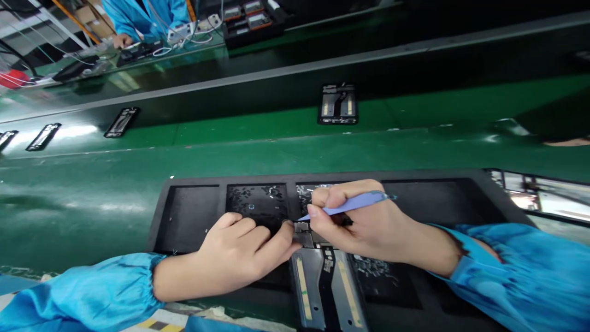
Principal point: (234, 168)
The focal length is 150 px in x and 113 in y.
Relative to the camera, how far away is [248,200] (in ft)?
0.872

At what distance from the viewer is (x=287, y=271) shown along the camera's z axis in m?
0.188

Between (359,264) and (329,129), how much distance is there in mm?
309

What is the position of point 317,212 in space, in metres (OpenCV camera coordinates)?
(0.086, 0.060, 0.152)

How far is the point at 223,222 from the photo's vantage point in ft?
0.606

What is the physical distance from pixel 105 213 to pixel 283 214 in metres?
0.393

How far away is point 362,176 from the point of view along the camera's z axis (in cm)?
22.9

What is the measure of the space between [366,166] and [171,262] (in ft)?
1.188

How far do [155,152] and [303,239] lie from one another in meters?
0.405

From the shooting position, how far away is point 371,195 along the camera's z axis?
10.7cm

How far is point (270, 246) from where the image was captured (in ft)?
0.515

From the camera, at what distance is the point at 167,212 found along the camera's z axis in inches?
11.41

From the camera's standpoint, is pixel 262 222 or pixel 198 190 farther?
pixel 198 190

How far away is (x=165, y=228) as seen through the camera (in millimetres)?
276

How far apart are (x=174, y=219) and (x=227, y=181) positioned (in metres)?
0.141

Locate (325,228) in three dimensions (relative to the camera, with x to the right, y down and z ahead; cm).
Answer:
(8.8, 7.6, 14.1)

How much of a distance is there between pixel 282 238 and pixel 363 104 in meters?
0.409

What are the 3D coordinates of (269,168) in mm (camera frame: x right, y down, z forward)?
(71, -1, 293)

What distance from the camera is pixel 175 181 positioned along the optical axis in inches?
11.71
